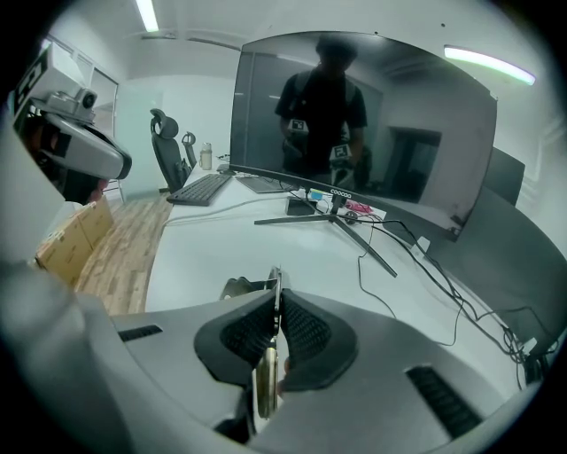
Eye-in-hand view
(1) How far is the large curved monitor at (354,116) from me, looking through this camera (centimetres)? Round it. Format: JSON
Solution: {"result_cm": 19}
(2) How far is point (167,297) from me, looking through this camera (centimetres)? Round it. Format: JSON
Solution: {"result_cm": 13}
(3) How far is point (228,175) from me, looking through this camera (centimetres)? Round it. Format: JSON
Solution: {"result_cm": 78}
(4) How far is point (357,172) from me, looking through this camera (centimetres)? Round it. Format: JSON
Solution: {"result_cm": 23}
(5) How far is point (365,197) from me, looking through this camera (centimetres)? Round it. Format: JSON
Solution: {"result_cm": 25}
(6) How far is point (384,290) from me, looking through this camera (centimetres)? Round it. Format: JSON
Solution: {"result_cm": 19}
